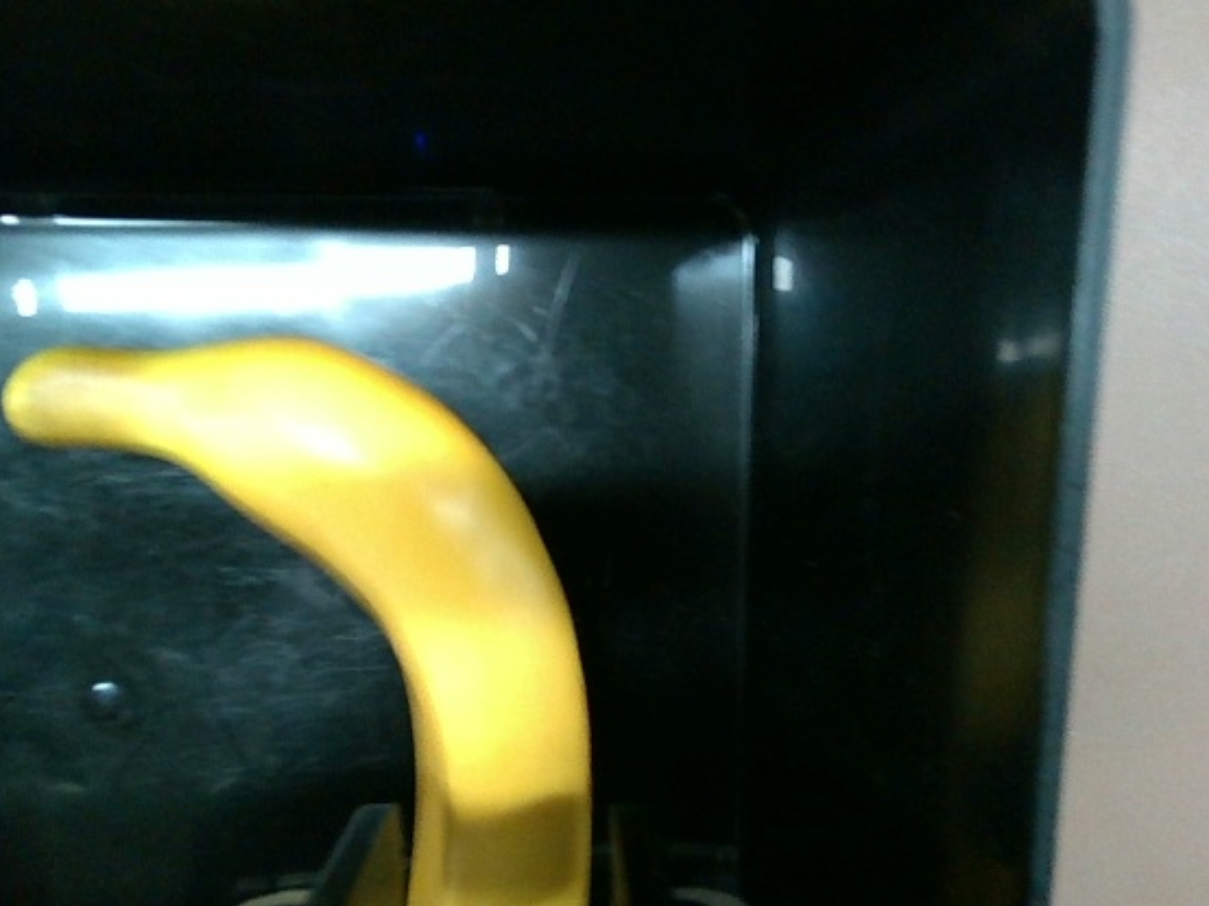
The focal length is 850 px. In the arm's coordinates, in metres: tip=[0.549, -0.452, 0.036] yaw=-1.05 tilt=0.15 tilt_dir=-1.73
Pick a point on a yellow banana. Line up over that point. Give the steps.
Yellow banana: pixel (345, 459)
Where the gripper would land: (505, 853)
Offset right in the picture ≈ -0.024 m
Offset up in the picture ≈ 0.078 m
Picture right, in the arm's axes = (cos(yaw), sin(yaw)) = (cos(-1.05), sin(-1.05)) = (0.498, -0.867)
Picture up, in the arm's axes = (-sin(yaw), cos(yaw)) = (0.867, 0.498)
Move = offset right × picture right + offset up × picture up = -0.024 × (0.498, -0.867) + 0.078 × (0.867, 0.498) = (0.056, 0.060) m
Goal = tip + move = (0.549, -0.452) + (0.056, 0.060) = (0.605, -0.392) m
Distance to move = √(0.056² + 0.060²) = 0.082 m
Already lined up (within 0.02 m)? 0.082 ≥ 0.02, so no
